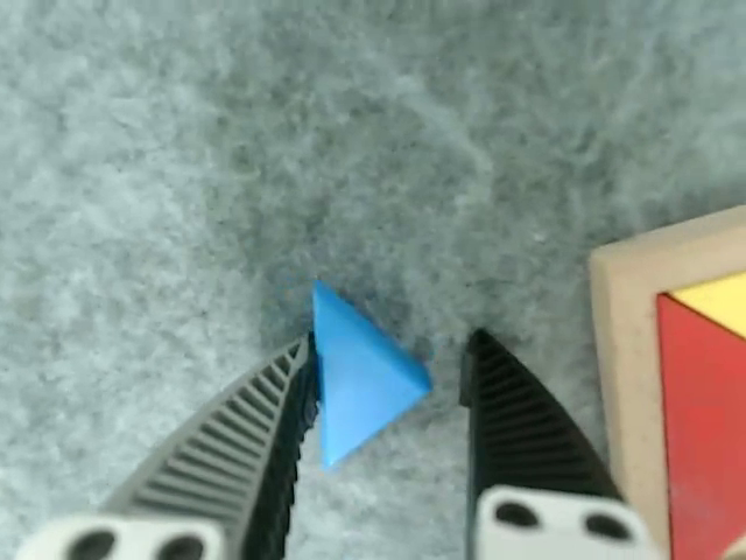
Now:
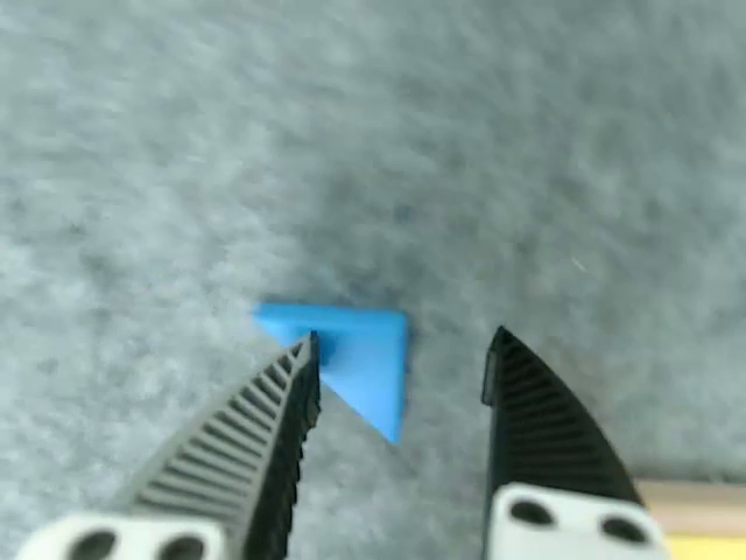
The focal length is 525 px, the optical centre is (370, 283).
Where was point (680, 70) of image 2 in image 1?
out of view
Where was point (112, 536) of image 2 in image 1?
on the gripper
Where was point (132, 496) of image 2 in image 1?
on the gripper
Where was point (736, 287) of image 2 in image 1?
out of view
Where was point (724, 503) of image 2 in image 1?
out of view
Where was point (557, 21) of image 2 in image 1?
out of view
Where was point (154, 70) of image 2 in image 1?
out of view
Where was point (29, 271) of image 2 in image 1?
out of view
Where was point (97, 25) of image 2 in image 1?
out of view
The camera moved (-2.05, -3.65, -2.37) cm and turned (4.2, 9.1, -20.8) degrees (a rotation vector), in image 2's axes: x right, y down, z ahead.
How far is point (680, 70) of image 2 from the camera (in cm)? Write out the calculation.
In image 1: out of view, so can't triangulate
Depth by eye: about 10.5 cm
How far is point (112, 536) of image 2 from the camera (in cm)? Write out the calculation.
In image 1: it moves with the camera, so can't triangulate
Depth by eye: about 7.2 cm
